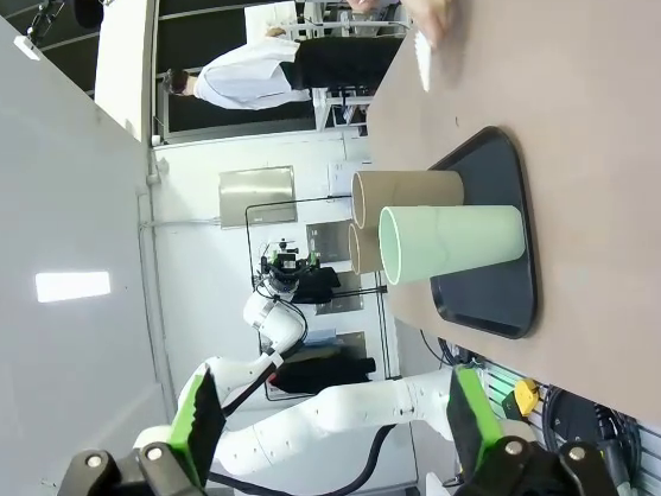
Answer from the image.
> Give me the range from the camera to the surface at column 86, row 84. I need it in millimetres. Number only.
3973
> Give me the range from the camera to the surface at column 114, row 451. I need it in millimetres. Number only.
2593
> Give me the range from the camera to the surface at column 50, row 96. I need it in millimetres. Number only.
2195
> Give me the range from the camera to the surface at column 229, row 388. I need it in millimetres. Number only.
1062
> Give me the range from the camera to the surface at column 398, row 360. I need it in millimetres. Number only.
4278
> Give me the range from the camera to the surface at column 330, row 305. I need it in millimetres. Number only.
4261
